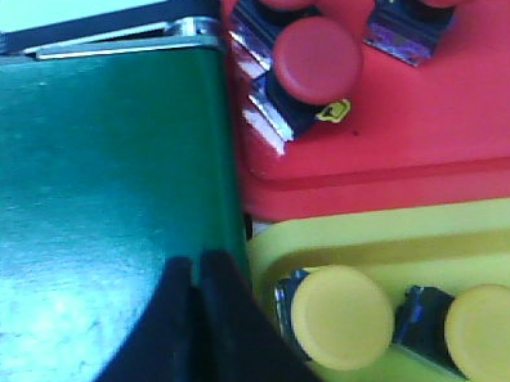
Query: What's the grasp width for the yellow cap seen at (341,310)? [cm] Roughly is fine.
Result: Approximately 4 cm
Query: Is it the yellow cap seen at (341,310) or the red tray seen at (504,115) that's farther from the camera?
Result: The red tray
